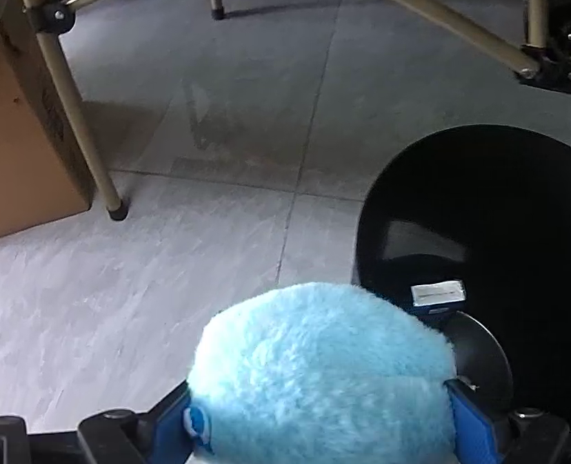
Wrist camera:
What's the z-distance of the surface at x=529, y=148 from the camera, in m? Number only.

0.339

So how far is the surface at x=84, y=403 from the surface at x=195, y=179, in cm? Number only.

31.2

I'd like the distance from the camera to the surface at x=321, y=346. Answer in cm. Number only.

13.1

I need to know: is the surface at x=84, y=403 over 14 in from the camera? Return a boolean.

true

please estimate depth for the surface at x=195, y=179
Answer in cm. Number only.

66.2

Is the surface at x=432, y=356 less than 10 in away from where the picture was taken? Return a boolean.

true

